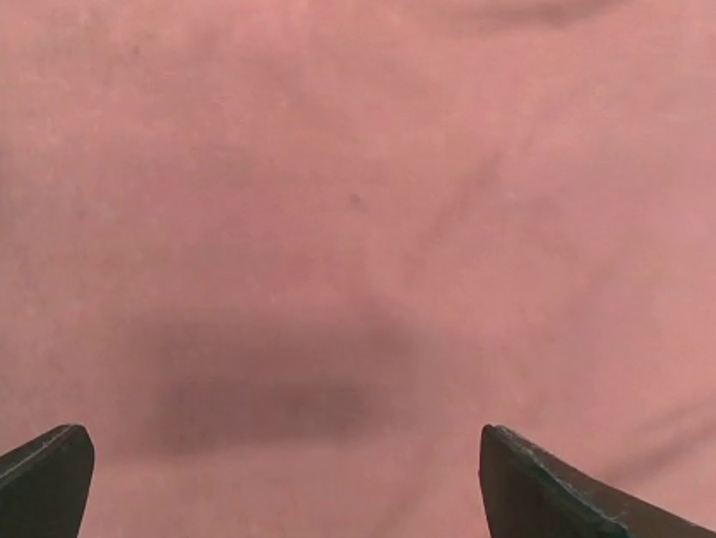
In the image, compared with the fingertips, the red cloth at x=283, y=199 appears higher.
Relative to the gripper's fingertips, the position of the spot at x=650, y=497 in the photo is lower.
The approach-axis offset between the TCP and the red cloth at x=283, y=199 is 0.070 m.
